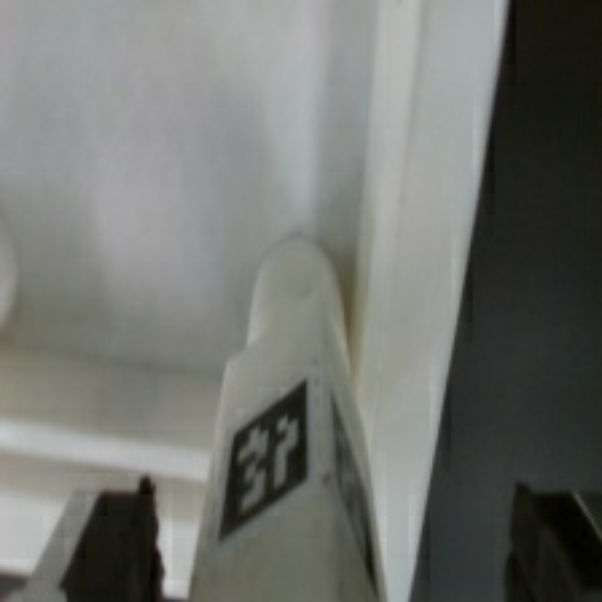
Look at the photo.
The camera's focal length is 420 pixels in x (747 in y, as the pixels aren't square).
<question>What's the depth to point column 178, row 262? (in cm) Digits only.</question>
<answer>15.0</answer>
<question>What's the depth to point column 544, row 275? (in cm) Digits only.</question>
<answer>15.5</answer>
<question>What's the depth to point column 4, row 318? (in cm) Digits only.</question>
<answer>14.8</answer>
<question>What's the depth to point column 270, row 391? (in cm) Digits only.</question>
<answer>10.5</answer>
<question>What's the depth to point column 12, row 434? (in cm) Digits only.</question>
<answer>13.7</answer>
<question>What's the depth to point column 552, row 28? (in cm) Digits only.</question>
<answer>13.4</answer>
